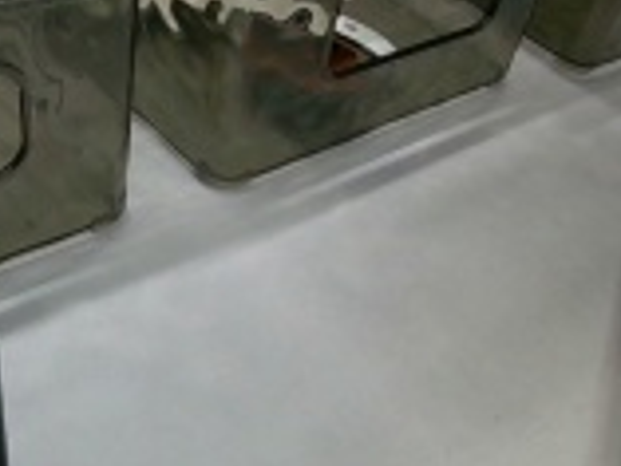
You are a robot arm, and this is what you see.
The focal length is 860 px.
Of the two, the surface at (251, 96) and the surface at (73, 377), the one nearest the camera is the surface at (73, 377).
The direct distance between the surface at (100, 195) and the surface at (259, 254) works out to 4.8 cm.
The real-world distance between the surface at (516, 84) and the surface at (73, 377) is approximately 22.6 cm.
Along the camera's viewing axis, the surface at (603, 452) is 22.2 cm out.
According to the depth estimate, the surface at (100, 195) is 23.9 cm from the camera.
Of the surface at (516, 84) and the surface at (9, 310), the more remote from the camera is the surface at (516, 84).
